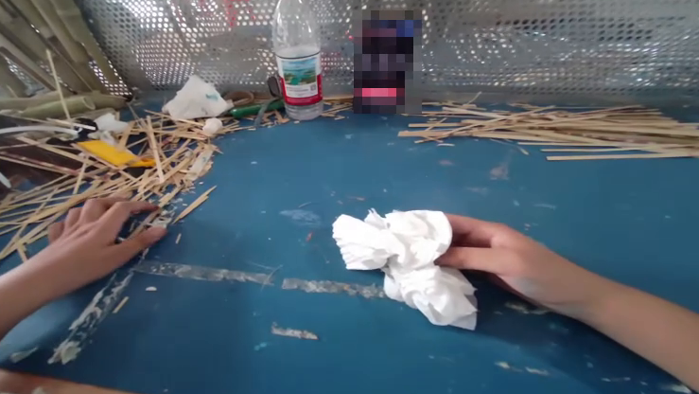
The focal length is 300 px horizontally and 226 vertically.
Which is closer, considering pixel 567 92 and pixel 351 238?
pixel 351 238

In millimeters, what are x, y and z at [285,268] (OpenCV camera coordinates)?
(-63, 92, 280)

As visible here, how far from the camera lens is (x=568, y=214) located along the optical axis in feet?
1.196

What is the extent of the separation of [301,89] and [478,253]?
37.5cm

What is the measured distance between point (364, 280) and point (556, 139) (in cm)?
38.6

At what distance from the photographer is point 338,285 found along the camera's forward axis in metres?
0.271

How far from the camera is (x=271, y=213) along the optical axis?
33.4 centimetres

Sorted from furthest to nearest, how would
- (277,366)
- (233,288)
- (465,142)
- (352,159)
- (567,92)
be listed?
(567,92), (465,142), (352,159), (233,288), (277,366)

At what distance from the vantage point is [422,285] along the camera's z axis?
0.778 ft

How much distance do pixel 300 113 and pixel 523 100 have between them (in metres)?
0.372

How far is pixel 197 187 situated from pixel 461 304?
328mm

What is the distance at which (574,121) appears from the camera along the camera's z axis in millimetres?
478

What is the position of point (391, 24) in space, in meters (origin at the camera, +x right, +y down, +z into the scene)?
(0.061, -0.360, 0.503)

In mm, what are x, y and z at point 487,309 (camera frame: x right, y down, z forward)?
(110, 124, 266)

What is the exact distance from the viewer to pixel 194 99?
0.497 meters

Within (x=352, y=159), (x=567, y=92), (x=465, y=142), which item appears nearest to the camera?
(x=352, y=159)

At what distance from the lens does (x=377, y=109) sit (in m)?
0.501

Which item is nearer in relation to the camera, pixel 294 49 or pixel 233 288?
pixel 233 288

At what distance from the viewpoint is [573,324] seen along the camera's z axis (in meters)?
0.267

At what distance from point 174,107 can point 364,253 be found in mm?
474

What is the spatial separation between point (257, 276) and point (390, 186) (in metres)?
0.210

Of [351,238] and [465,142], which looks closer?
[351,238]

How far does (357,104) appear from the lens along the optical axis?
0.498 metres
